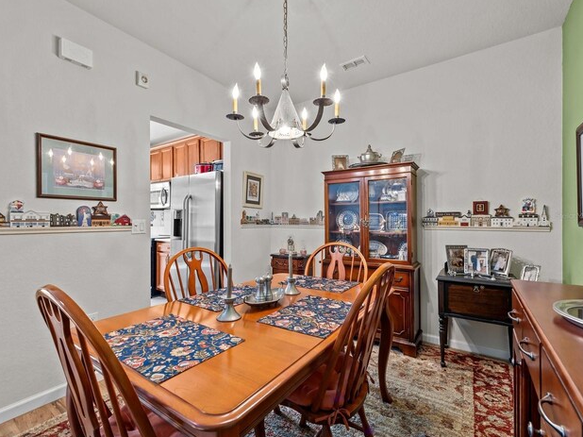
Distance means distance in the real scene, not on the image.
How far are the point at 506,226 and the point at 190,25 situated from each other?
307cm

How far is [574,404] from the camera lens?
0.60 metres

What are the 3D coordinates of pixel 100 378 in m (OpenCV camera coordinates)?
(-1.35, 1.13, 2.03)

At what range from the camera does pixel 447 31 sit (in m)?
2.31

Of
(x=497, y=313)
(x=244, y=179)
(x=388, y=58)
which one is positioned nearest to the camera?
(x=497, y=313)

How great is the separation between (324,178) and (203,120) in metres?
1.44

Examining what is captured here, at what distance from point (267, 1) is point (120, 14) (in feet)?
3.64

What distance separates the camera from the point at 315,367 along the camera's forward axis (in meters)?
1.02

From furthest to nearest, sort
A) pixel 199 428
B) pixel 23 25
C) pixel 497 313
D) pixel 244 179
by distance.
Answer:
pixel 244 179, pixel 497 313, pixel 23 25, pixel 199 428

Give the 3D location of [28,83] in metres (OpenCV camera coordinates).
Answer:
(-1.68, -0.86, 1.80)

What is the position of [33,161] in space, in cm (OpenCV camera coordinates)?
(-167, -37, 183)

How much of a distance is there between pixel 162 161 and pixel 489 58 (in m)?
4.45

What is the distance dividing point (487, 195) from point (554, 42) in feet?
4.27

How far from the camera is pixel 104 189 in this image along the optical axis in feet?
7.15

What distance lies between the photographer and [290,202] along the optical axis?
3713mm

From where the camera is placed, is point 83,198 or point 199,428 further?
point 83,198

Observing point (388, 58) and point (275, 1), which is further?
point (388, 58)

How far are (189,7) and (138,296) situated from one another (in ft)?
7.43

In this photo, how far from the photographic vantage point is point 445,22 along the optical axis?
2.20 metres

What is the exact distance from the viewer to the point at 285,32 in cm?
218

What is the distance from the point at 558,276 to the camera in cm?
231

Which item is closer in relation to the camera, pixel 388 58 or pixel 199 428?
pixel 199 428

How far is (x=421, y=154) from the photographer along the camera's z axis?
2.85 meters
